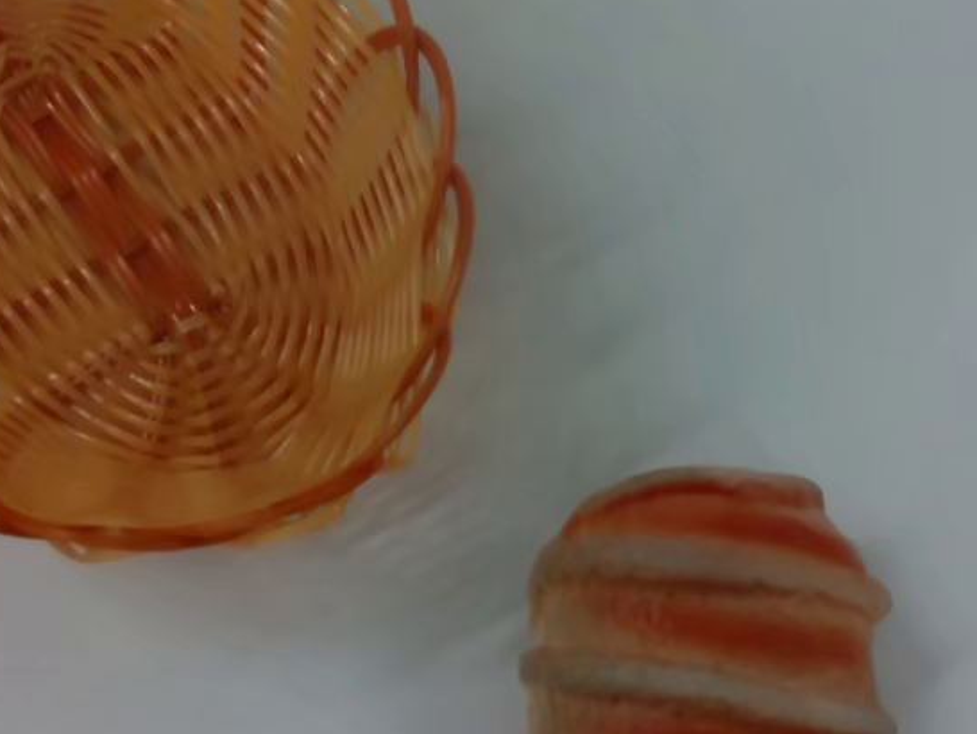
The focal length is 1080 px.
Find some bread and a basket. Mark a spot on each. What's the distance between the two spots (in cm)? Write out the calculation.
Bread: pixel (700, 652), depth ≈ 17.0 cm
Basket: pixel (138, 249), depth ≈ 22.8 cm
Gap across the image ≈ 12.4 cm
Depth gap = 22.8 − 17.0 = 5.8 cm
Straight-line distance = √(gap across the image² + depth gap²) = √(12.4² + 5.8²) = 13.7 cm
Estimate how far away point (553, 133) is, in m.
0.253
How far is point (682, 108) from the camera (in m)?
0.254
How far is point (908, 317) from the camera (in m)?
0.232
